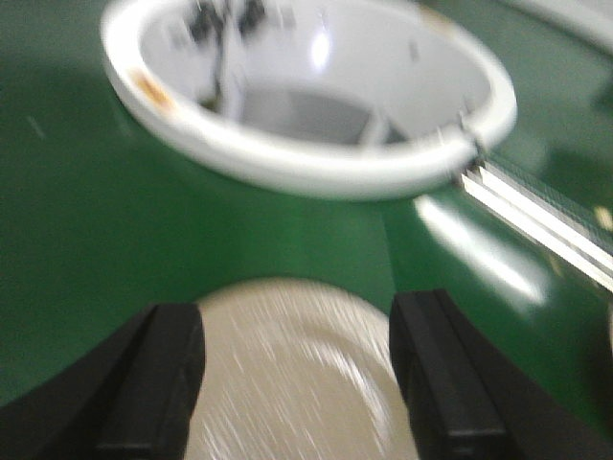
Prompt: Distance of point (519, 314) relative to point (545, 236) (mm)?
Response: 141 millimetres.

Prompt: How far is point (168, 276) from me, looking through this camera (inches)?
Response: 16.2 inches.

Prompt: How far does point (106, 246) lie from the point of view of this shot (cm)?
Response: 42.3 centimetres.

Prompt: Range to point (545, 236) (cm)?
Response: 56.3 centimetres.

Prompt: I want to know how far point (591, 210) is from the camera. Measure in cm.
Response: 62.3 centimetres.

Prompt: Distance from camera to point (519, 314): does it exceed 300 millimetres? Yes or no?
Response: Yes.

